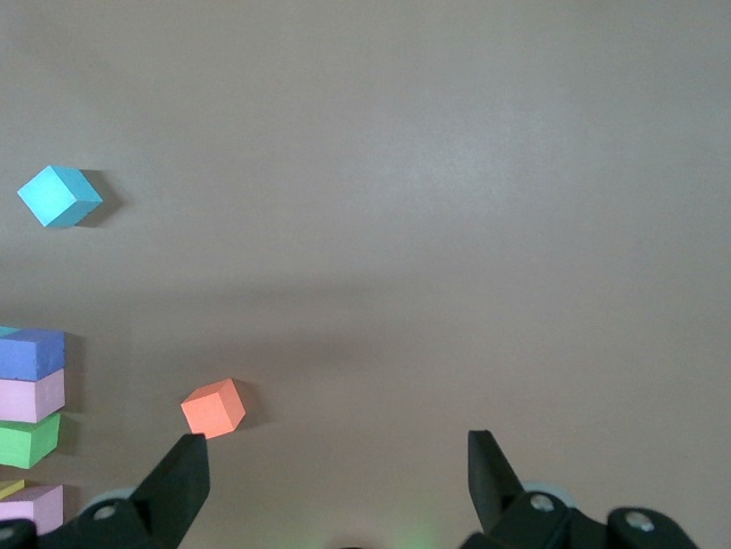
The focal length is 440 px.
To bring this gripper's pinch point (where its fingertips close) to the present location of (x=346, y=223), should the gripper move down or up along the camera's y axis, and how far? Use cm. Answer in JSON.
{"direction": "up", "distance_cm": 13.6}

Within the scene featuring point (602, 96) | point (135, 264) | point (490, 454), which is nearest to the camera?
point (490, 454)

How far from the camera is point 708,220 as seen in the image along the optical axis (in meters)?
0.627

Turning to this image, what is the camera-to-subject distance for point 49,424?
680 mm

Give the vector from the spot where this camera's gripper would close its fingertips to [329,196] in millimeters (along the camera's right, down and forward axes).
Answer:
(-45, -176, 476)

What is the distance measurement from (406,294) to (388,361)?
4.22 inches

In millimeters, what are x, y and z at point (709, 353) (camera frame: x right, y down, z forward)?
(511, 116, 655)

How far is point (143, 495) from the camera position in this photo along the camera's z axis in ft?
0.374

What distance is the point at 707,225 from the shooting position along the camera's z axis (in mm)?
628

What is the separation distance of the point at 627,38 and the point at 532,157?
0.199 m

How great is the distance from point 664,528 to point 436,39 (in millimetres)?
638

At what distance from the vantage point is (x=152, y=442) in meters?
0.703

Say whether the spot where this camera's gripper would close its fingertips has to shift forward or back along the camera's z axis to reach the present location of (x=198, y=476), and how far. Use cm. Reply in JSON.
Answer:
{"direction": "back", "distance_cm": 2.2}

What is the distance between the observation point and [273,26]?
610mm

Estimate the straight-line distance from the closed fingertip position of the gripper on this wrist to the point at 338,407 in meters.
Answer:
0.542

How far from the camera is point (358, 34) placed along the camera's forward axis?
608 mm

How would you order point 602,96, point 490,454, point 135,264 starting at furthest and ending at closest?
point 135,264, point 602,96, point 490,454

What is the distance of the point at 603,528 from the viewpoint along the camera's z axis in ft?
0.334

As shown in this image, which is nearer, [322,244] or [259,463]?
[322,244]

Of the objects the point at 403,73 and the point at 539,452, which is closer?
the point at 403,73

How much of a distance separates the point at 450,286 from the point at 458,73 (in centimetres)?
29.9

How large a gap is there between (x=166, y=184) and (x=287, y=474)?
484mm

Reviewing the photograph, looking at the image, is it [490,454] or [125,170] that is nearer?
[490,454]

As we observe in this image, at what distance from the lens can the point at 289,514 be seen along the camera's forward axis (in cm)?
71.4

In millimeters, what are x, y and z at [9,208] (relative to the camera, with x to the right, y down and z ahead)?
(-538, -102, 657)

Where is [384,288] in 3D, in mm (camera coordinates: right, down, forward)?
(24, 18, 656)

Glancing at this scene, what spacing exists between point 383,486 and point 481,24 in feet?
2.295
